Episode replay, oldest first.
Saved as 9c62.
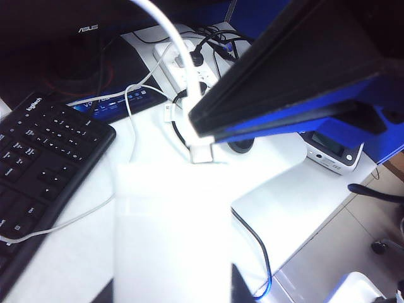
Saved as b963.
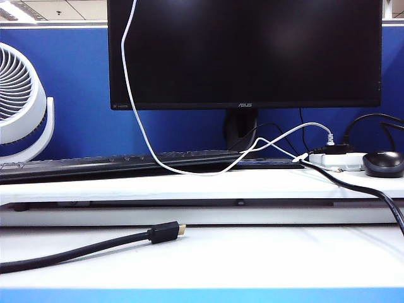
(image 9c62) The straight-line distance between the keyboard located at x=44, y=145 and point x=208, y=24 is 55.6 cm.
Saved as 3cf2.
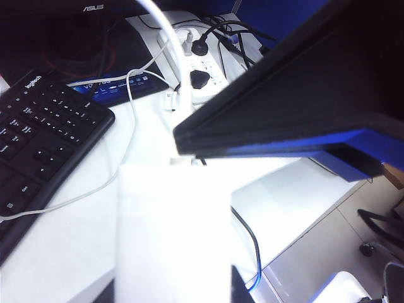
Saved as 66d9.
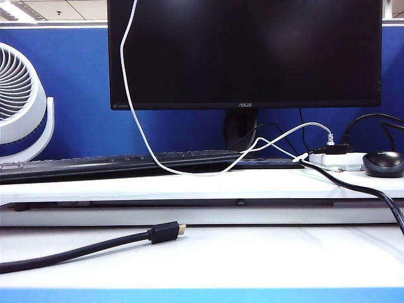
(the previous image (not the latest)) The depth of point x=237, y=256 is 48.1 cm.
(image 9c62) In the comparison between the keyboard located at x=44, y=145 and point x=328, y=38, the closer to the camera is point x=328, y=38.
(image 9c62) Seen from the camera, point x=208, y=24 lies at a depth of 78.5 cm.
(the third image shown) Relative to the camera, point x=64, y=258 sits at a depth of 37.2 cm.
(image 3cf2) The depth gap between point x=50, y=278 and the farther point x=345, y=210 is 121.4 cm.
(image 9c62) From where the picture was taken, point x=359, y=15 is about 9.8 cm away.
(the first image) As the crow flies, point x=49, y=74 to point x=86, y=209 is 25.4 cm.
